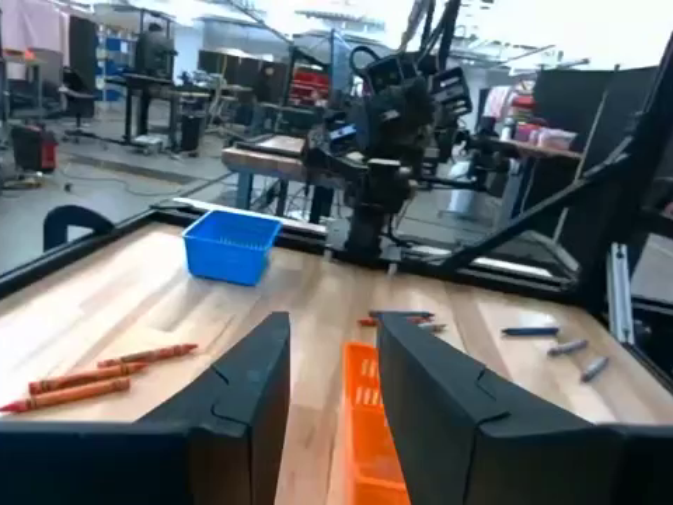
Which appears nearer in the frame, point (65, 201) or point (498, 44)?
point (65, 201)

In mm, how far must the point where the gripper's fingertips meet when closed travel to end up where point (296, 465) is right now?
251

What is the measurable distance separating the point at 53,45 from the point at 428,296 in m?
5.248

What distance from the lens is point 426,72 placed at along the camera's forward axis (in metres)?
0.651

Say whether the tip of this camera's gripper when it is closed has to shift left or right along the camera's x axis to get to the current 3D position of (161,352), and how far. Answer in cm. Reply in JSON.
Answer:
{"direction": "left", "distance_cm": 16.2}

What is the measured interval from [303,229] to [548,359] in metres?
0.444

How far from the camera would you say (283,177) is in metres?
1.741

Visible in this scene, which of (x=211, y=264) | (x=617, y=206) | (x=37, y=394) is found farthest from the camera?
(x=617, y=206)

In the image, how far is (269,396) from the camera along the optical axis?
0.223 feet

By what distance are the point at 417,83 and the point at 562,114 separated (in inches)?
169.63

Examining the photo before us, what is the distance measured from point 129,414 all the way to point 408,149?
483mm

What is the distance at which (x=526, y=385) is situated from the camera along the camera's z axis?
49.1 centimetres

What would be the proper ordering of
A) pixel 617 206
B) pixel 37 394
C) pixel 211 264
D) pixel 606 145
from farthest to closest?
pixel 606 145, pixel 617 206, pixel 211 264, pixel 37 394

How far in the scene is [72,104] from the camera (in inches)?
188.57

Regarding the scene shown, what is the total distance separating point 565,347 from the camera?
583mm

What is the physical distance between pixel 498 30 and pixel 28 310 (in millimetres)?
4723

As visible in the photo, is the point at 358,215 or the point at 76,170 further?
the point at 76,170

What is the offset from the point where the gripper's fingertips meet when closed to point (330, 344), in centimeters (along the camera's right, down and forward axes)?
(-0.8, 7.9, 38.2)

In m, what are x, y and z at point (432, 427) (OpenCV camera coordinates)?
(0.015, 0.028, 0.075)

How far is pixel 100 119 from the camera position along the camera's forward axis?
517.9 cm

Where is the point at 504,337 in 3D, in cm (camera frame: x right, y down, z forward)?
(21.0, 10.7, 59.0)

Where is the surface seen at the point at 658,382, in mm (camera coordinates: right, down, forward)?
(371, 151, 554)

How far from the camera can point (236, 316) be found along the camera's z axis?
512 millimetres

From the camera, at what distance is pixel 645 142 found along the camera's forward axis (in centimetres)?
67.3

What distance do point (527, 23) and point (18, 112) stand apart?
4.932 meters

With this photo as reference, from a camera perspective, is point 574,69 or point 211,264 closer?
point 211,264

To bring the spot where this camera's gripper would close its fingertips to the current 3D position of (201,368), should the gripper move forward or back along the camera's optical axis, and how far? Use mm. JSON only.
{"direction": "forward", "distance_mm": 296}
